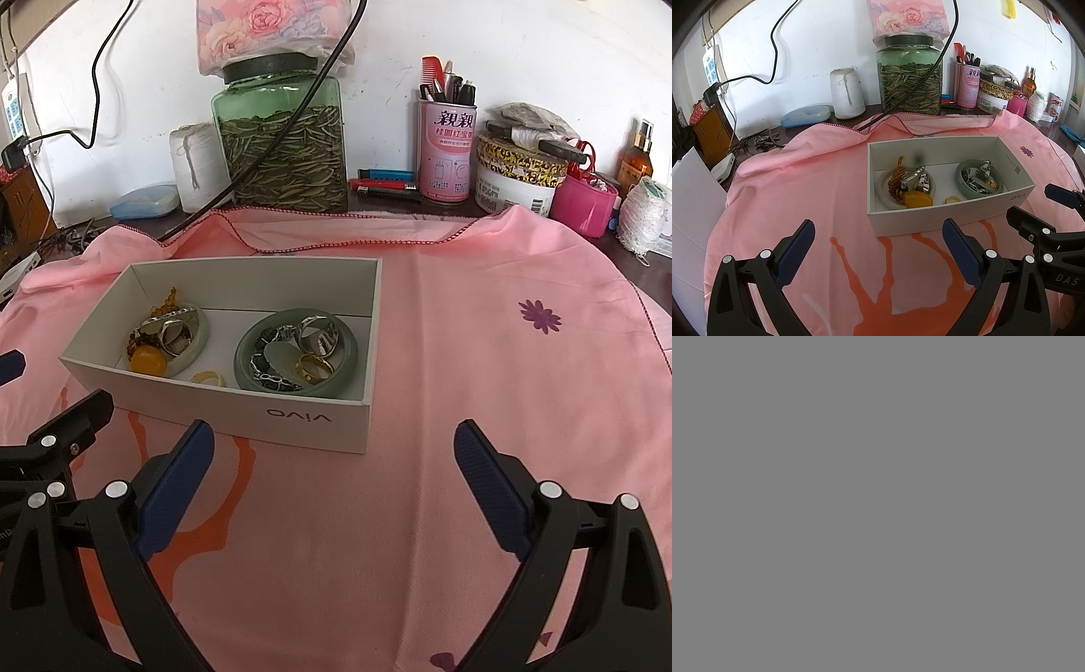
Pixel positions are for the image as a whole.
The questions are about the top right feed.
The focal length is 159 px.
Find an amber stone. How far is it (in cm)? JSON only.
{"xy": [917, 199], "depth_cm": 15.5}
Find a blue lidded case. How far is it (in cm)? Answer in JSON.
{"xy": [806, 116], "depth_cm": 35.1}
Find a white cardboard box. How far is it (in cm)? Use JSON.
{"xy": [939, 218], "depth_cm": 12.8}
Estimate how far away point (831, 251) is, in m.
0.143
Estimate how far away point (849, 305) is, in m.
0.104
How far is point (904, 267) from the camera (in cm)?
12.7
